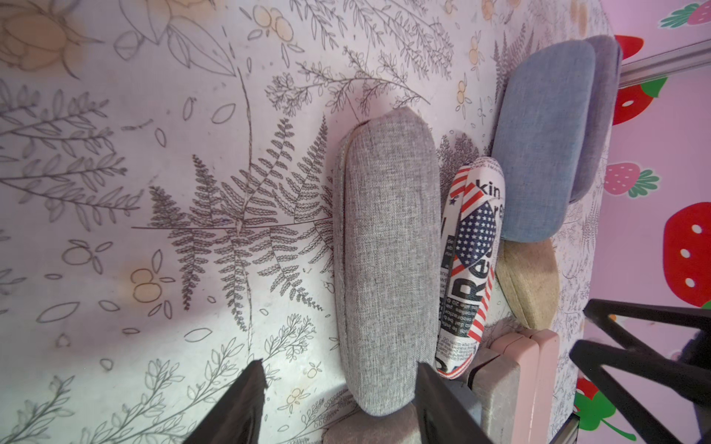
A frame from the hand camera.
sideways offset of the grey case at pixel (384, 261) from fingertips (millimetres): 20 to the right
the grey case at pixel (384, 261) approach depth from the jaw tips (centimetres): 4.7
